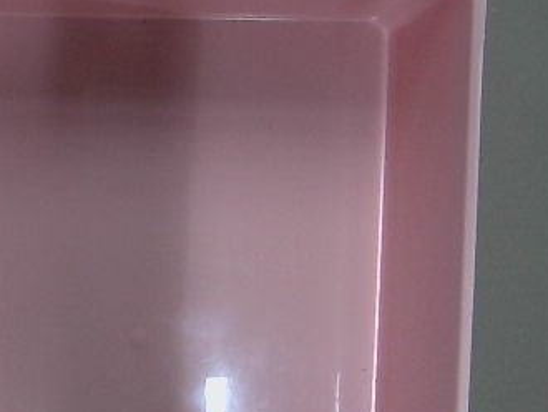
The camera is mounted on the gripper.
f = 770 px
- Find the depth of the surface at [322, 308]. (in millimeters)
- The camera is 370 mm from the surface at [322, 308].
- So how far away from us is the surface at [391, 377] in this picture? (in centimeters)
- The surface at [391, 377] sits about 35.8 cm away.
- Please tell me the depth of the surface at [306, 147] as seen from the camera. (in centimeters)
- The depth is 36.4 cm.
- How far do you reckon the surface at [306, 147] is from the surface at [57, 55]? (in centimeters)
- 12.6 cm or so.
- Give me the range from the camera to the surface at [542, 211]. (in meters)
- 0.375 m from the camera.
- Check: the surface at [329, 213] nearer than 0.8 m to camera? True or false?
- True.
